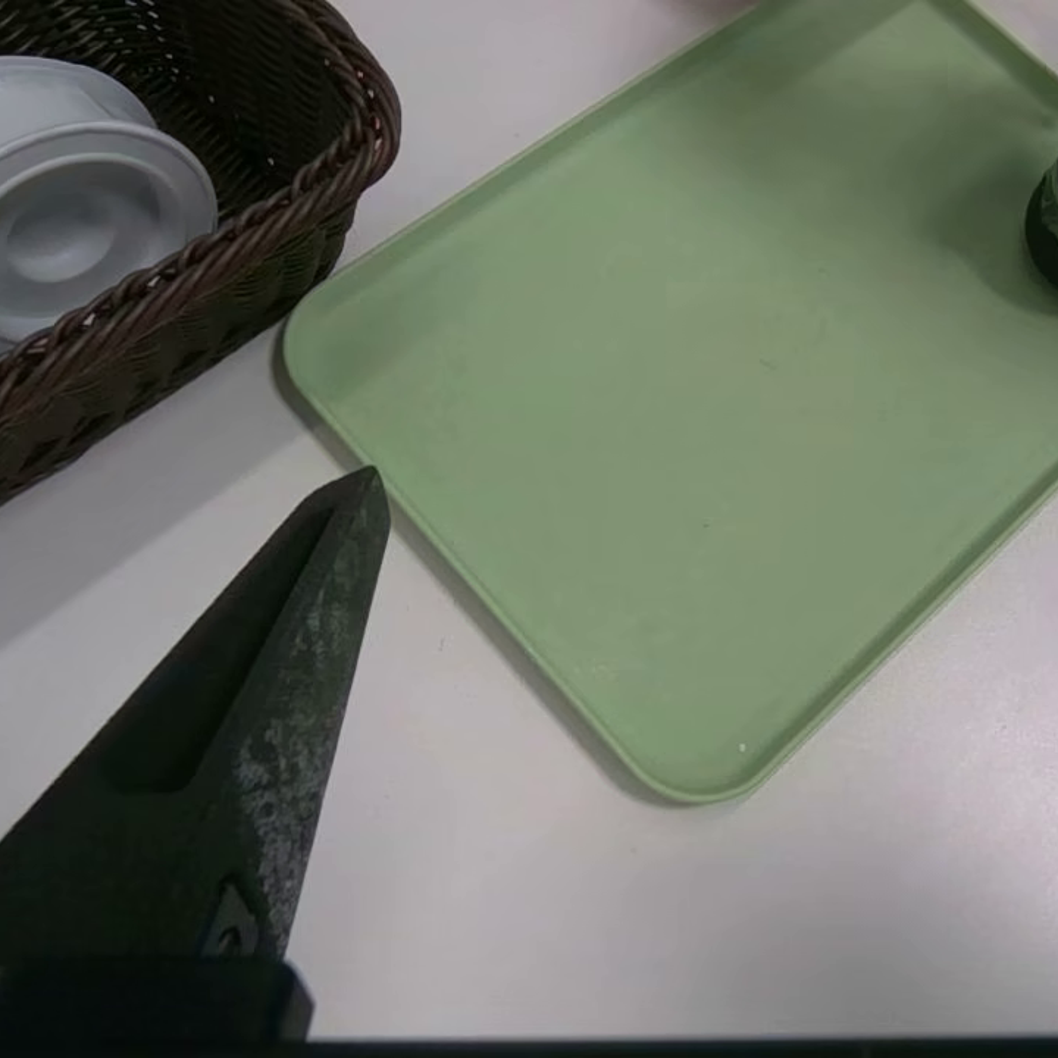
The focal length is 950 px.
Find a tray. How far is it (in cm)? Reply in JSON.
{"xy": [714, 379], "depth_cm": 40.7}
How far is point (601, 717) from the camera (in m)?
0.357
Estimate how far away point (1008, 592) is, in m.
0.388
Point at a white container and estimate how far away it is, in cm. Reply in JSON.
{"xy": [22, 193], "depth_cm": 29.6}
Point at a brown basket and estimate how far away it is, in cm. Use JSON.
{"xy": [257, 78], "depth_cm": 36.7}
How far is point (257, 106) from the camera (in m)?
0.379
